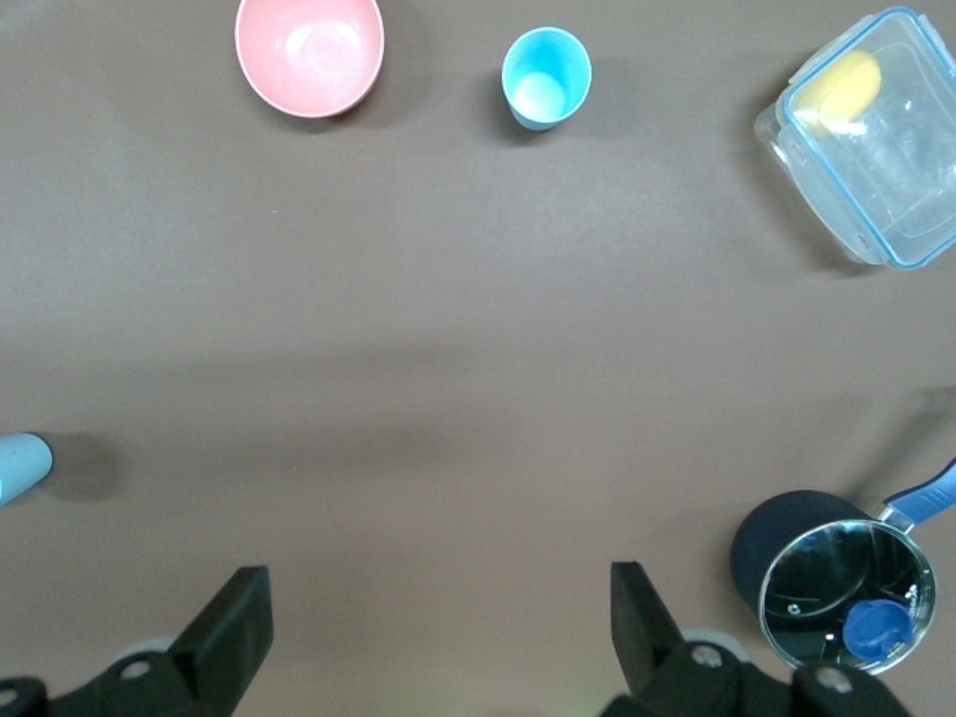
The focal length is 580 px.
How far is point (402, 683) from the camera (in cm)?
67.8
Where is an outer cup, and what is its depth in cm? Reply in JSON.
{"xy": [545, 70], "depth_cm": 54.5}
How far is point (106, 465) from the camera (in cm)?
63.4
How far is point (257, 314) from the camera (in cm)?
60.6
